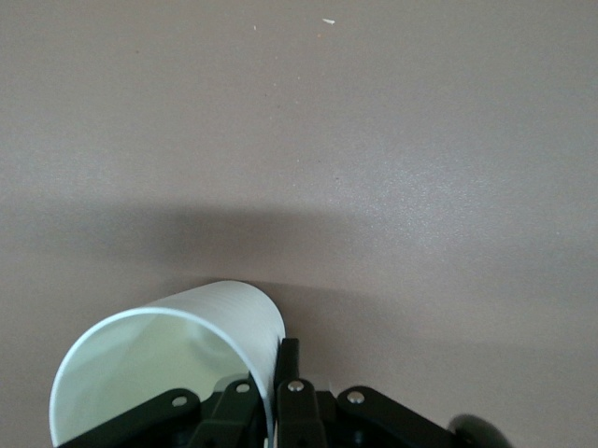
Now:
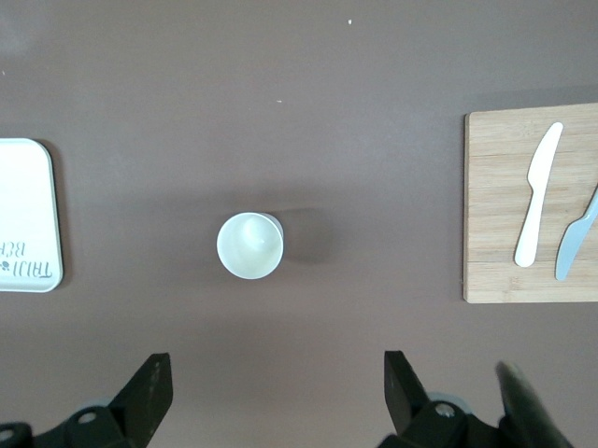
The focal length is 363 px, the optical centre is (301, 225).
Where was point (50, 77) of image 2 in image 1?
out of view
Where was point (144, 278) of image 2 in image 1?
out of view
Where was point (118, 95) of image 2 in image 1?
out of view
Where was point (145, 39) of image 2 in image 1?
out of view
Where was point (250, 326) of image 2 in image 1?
out of view
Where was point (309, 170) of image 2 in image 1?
[371, 191]
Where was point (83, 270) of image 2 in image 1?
out of view
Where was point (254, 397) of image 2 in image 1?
out of view
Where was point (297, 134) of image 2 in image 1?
[355, 102]
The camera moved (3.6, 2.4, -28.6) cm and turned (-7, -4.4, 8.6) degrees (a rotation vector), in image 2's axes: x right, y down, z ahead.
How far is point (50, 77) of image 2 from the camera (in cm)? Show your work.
In image 1: out of view, so can't triangulate
Depth ≈ 48.6 cm
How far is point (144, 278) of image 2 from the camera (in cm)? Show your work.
In image 1: out of view, so can't triangulate
Depth ≈ 51.8 cm
